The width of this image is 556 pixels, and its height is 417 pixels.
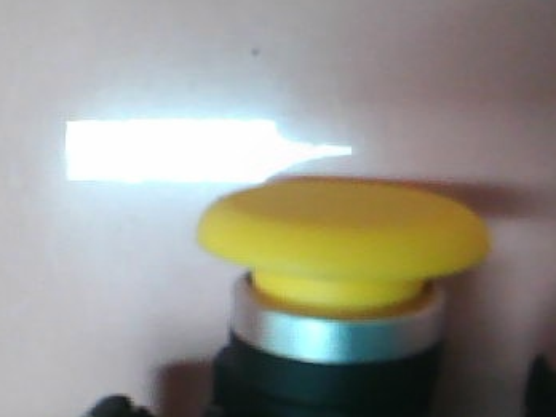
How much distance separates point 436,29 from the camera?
0.411 feet

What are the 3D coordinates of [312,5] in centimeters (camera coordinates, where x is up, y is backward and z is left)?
(3.3, -12.8, -0.6)

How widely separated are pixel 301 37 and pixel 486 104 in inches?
1.25

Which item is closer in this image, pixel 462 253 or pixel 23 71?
pixel 462 253

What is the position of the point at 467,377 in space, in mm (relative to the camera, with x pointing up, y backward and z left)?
(-29, -130, -32)

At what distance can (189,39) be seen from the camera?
13.1 cm

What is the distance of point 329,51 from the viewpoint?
0.128 meters

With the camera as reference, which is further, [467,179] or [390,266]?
[467,179]

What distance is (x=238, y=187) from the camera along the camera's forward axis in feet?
0.435

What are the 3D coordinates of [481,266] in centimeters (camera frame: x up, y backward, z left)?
(-0.9, -12.8, -3.4)

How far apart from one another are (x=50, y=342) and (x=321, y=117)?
0.062 metres

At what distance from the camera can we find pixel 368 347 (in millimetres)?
94

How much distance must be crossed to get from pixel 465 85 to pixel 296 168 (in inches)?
1.20

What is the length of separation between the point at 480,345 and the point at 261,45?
0.062 metres

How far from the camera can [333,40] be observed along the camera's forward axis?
0.420ft

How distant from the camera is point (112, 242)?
0.137 metres

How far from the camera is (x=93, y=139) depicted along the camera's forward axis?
135 millimetres

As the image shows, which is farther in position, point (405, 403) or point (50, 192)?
point (50, 192)

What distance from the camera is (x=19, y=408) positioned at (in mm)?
143

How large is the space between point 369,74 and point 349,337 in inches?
2.01

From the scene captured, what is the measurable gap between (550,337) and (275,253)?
0.059m
